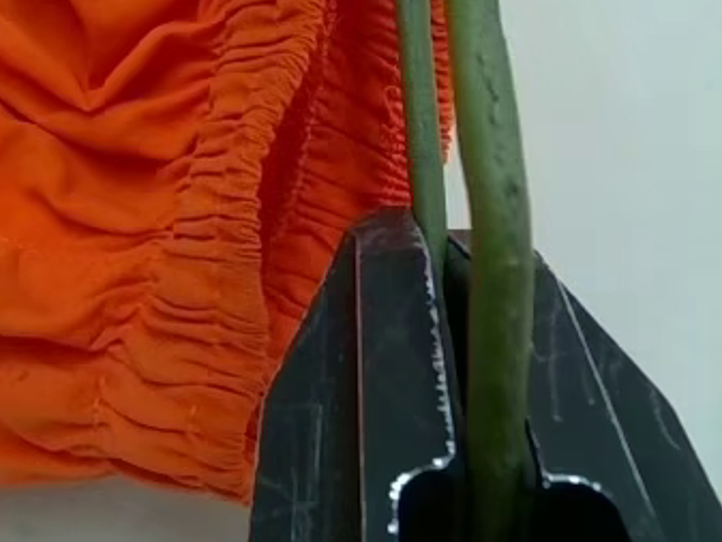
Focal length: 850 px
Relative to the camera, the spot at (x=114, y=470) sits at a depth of four inches.
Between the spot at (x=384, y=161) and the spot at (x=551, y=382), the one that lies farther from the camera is the spot at (x=384, y=161).
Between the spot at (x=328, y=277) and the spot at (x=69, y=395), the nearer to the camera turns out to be the spot at (x=328, y=277).
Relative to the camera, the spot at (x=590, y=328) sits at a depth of three inches.
